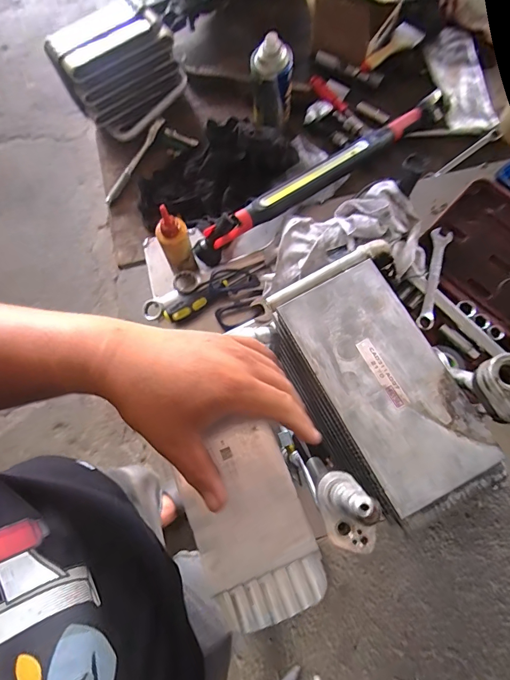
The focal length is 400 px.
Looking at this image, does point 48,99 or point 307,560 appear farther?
point 48,99

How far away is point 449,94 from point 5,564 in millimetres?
928

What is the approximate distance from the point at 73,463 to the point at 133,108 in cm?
64.8

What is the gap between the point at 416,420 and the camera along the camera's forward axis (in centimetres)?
32.7

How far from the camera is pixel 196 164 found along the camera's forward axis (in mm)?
699

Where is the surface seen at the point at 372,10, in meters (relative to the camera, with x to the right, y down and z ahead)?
(0.213, -0.597, 0.718)

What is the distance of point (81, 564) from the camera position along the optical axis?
10.14 inches

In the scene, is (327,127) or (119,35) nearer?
(119,35)

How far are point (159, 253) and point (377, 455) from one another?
0.49 metres

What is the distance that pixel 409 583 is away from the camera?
3.829ft

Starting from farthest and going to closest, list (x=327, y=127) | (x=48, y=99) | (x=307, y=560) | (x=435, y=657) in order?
(x=48, y=99) > (x=435, y=657) > (x=327, y=127) > (x=307, y=560)

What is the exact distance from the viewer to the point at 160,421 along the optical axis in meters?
0.27

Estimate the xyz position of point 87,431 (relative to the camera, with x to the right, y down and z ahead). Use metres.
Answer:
(-0.563, 0.305, 1.326)

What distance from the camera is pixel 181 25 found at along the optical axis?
0.79 metres

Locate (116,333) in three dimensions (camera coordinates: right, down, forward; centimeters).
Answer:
(-10.0, -0.4, 28.4)

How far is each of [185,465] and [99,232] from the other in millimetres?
1471

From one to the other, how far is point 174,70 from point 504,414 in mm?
797

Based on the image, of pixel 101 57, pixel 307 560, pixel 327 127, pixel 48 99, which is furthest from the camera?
pixel 48 99

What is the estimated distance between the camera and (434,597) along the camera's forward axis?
1.15 metres

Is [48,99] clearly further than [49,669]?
Yes

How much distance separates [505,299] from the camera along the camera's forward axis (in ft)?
1.93

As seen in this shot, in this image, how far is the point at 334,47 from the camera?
0.76m
